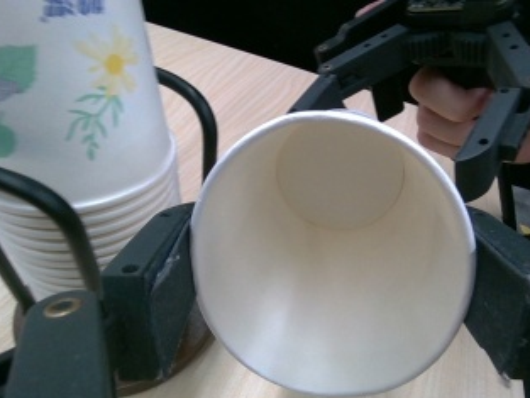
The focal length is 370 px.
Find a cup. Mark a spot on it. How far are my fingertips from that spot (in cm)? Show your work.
Where the fingertips would meet: pixel (314, 227), depth ≈ 11.4 cm
Cup: pixel (363, 292), depth ≈ 10.4 cm
Ahead = object depth - fingertip depth = 10.4 - 11.4 = -1.0 cm
Right of the fingertips ≈ 1.3 cm
Down from the fingertips ≈ 1.8 cm
Straight-line distance = sqrt(ahead^2 + right^2 + down^2) = sqrt((-1.0)^2 + 1.3^2 + 1.8^2) = 2.4 cm
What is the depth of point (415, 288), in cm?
9.2
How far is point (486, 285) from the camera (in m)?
0.068
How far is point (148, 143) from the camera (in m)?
0.127
